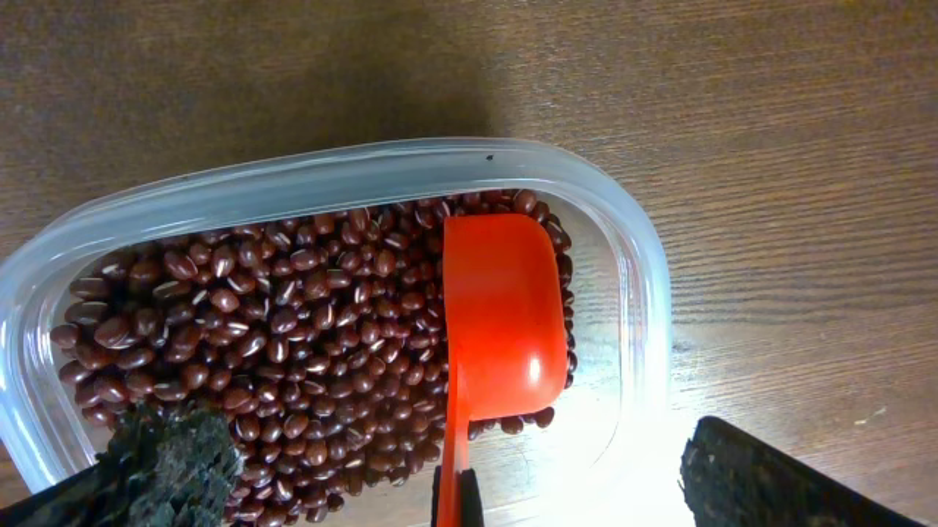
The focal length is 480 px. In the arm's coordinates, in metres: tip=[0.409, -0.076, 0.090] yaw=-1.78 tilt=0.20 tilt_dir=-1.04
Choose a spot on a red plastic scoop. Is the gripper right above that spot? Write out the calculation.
Red plastic scoop: at (500, 264)
Where the gripper would land: (441, 331)
Gap right in the picture ≈ 0.014 m
Gap up in the picture ≈ 0.024 m
Picture right, in the arm's axes = (cos(yaw), sin(yaw)) = (cos(-1.78), sin(-1.78)) = (-0.208, -0.978)
Picture up, in the arm's axes = (-sin(yaw), cos(yaw)) = (0.978, -0.208)
Move = gap right × picture right + gap up × picture up = 0.014 × (-0.208, -0.978) + 0.024 × (0.978, -0.208) = (0.021, -0.019) m
Target = tip + move = (0.409, -0.076) + (0.021, -0.019) = (0.430, -0.095) m
Length of the move = √(0.021² + (-0.019)²) = 0.028 m
Lined up (within 0.02 m)? 0.028 ≥ 0.02, so no
